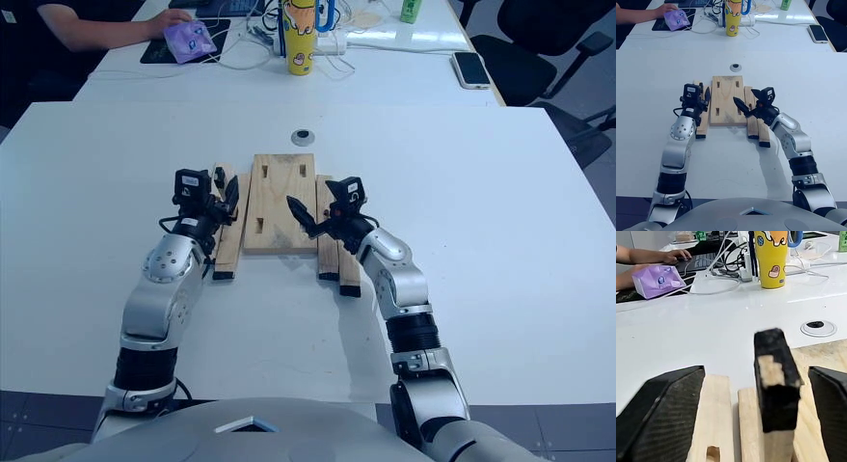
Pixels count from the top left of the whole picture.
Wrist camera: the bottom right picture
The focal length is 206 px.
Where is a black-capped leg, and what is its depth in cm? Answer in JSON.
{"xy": [776, 379], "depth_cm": 6.4}
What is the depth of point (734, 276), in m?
0.701
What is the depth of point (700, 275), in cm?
76.6
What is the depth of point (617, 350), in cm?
36.0
